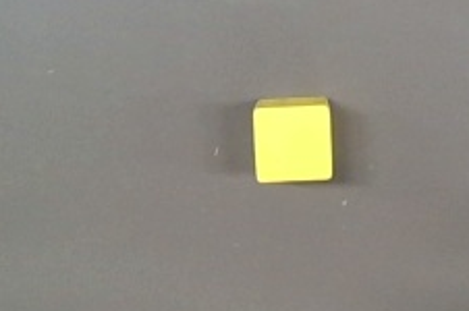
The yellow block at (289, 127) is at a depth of 521mm.
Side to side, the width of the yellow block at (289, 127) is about 50mm.
